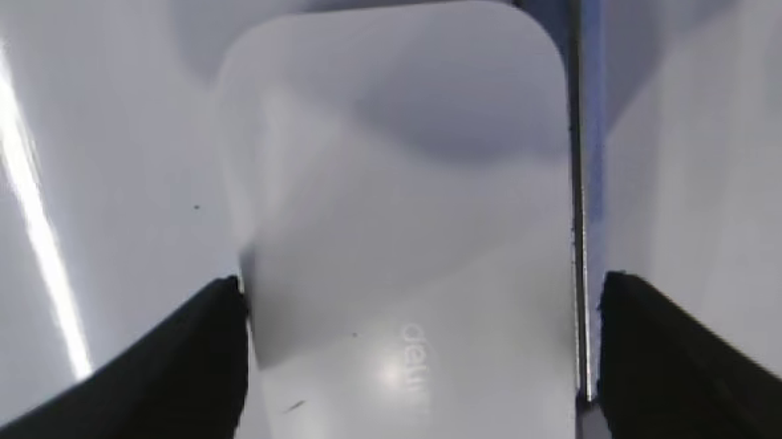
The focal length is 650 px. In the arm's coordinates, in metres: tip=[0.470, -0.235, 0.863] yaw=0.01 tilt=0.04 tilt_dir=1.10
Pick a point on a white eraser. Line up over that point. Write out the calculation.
White eraser: pixel (405, 244)
Going straight down, the gripper lands at: (420, 303)
Error right in the picture ≈ -0.003 m
Error up in the picture ≈ 0.011 m
Picture right, in the arm's axes = (cos(yaw), sin(yaw)) = (cos(0.01), sin(0.01)) = (1.000, 0.010)
Picture up, in the arm's axes = (-sin(yaw), cos(yaw)) = (-0.010, 1.000)
Move = error right * picture right + error up * picture up = -0.003 * (1.000, 0.010) + 0.011 * (-0.010, 1.000) = (-0.003, 0.011) m
Target = tip + move = (0.470, -0.235) + (-0.003, 0.011) = (0.467, -0.224) m
Length of the move = sqrt((-0.003)^2 + 0.011^2) = 0.011 m
Lined up before the move (within 0.02 m)? 0.011 < 0.02, so yes
